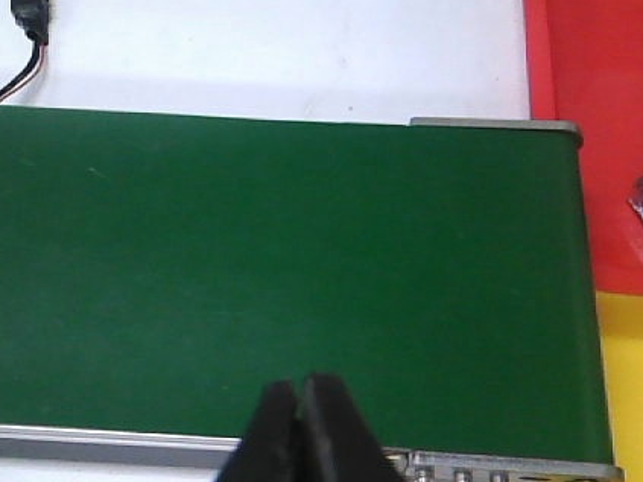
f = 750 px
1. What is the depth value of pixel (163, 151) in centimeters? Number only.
34.4
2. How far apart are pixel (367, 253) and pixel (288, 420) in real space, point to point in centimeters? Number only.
22.8
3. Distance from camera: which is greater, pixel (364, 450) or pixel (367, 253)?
pixel (367, 253)
